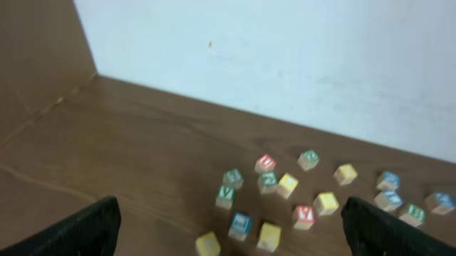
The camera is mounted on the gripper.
the red-faced cube at (303,213) distance (gripper tips): 36.7 cm
the yellow cube at (288,182) left/right of gripper: right
the yellow cube at (288,182) forward separation from the fingertips along the approach axis: 29.4 cm
